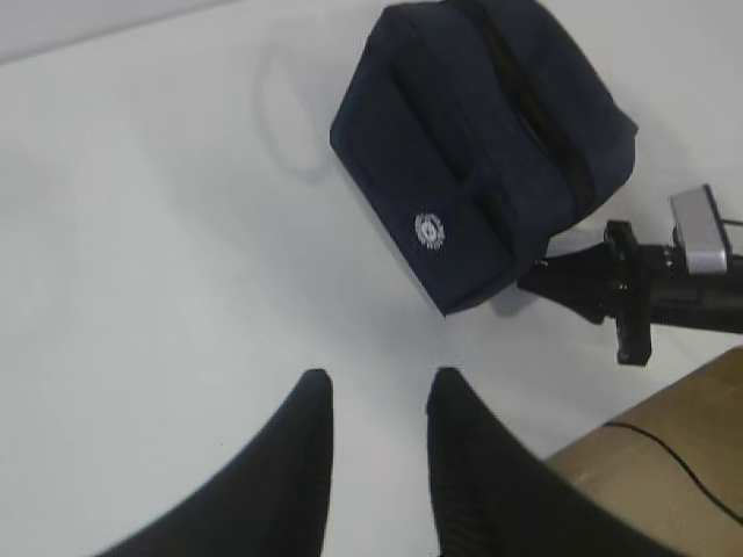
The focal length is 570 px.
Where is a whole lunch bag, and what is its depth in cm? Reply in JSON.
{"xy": [481, 134], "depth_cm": 39.4}
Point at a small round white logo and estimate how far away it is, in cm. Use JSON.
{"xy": [430, 229], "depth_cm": 47.2}
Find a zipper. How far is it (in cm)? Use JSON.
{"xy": [540, 122], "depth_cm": 41.5}
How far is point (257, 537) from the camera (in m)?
0.063
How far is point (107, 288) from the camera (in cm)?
50.2
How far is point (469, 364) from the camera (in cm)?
52.0
